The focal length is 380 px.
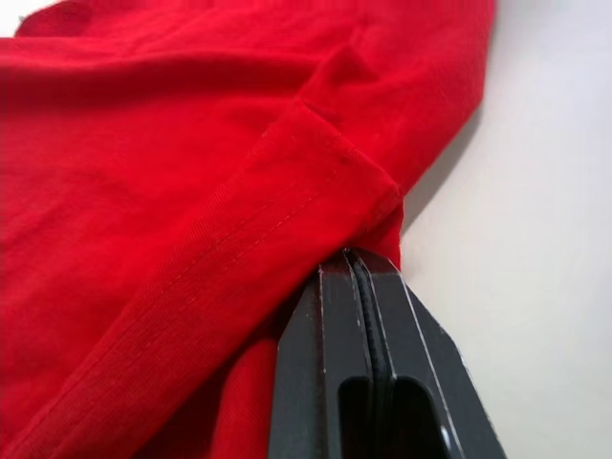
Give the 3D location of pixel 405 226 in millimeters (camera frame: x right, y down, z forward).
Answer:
(28, -1, 107)

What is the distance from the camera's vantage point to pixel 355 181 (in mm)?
89

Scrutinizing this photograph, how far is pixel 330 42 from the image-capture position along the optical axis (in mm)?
134

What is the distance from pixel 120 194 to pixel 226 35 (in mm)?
84

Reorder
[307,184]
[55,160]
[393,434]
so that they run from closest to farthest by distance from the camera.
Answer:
1. [393,434]
2. [307,184]
3. [55,160]

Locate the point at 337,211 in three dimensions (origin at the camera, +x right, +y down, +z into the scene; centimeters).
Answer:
(0.7, -0.4, 8.4)

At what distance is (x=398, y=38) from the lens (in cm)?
12.5

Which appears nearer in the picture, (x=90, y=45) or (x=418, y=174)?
(x=418, y=174)

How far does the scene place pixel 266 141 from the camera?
0.098 meters

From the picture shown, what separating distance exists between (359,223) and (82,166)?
0.359ft

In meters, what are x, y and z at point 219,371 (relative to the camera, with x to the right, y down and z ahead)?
(-0.017, 0.029, 0.075)

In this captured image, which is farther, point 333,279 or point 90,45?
point 90,45

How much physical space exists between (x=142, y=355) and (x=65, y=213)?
0.078 metres

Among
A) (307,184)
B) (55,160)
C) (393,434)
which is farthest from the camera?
(55,160)

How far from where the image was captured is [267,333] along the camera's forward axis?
2.91 inches

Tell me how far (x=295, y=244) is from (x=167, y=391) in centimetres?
3.8

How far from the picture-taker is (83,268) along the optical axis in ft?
0.358

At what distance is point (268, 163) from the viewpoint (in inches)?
3.69

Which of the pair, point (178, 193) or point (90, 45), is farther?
point (90, 45)

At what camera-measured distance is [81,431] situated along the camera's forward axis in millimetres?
69

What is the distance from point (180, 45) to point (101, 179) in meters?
0.071

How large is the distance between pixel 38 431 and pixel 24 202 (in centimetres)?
9.2

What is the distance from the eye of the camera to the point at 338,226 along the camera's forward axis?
83 mm
